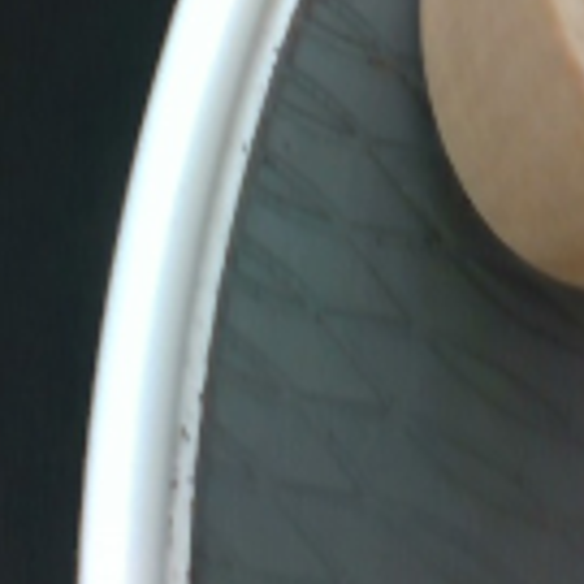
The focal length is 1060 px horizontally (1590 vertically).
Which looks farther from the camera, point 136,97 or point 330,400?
point 136,97

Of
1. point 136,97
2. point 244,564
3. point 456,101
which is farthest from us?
point 136,97

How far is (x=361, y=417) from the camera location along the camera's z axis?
0.172 m

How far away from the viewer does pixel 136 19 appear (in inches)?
13.87

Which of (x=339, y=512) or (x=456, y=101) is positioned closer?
(x=456, y=101)

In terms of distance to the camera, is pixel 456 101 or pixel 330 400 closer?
pixel 456 101

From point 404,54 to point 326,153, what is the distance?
1.7 centimetres

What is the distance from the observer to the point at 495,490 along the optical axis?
6.81 inches

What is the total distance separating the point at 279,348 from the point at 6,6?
8.46 inches

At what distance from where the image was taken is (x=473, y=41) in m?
0.133

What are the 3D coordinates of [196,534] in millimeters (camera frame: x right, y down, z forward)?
(-15, 26, 169)

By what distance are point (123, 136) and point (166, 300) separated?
193 millimetres

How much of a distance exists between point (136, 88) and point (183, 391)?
19.4 cm

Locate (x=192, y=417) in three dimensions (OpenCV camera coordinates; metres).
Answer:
(-0.016, 0.013, 0.169)

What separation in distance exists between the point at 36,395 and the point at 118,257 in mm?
191

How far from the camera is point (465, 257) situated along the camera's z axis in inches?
6.85

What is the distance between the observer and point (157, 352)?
0.537 ft

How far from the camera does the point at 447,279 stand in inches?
6.84

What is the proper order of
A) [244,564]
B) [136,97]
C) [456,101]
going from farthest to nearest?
[136,97], [244,564], [456,101]

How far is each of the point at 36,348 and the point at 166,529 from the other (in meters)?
0.192

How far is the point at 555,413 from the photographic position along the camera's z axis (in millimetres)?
174

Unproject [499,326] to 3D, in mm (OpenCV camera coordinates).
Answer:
(34, 4, 174)

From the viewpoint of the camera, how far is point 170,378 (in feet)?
0.542
